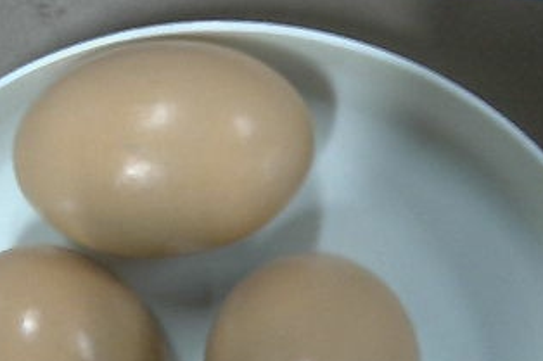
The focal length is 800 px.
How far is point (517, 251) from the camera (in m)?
0.177
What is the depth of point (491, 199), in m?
0.173
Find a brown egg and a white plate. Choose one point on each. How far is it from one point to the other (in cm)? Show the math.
Brown egg: at (166, 149), depth ~ 14.6 cm
White plate: at (428, 189), depth ~ 17.6 cm
Gap across the image ~ 5.5 cm
Depth gap = 17.6 - 14.6 = 3.0 cm
Distance = sqrt(gap across the image**2 + depth gap**2) = sqrt(5.5**2 + 3.0**2) = 6.3 cm
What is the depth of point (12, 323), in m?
0.157
